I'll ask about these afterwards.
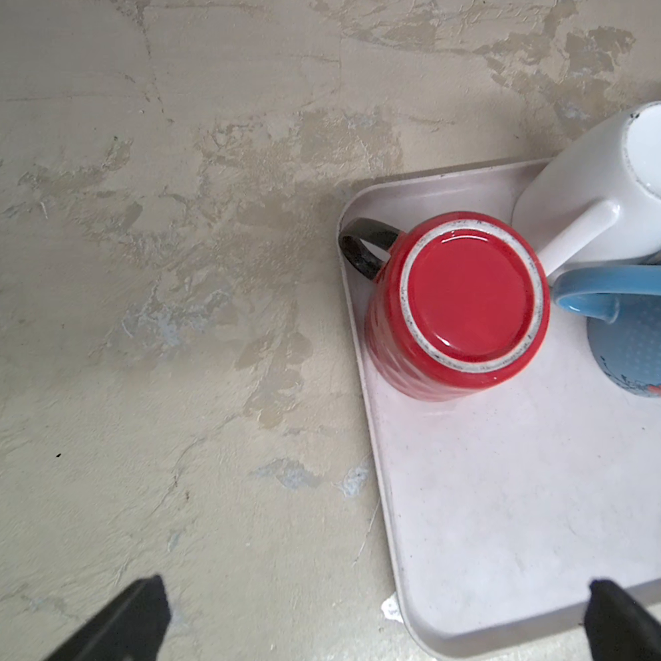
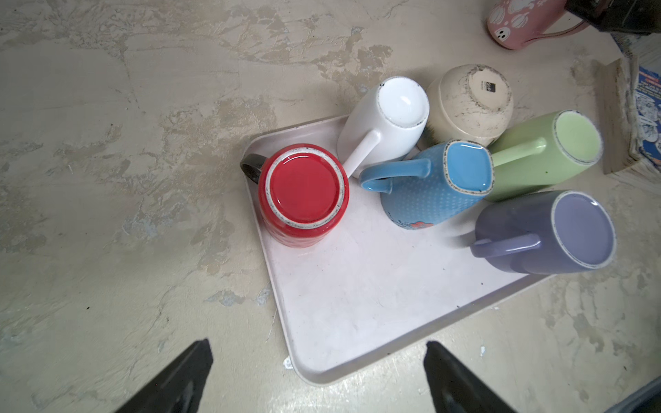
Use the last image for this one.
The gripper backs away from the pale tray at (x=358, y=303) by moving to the left.
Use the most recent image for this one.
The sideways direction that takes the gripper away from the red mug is right.
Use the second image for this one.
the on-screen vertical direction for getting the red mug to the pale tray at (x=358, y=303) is down
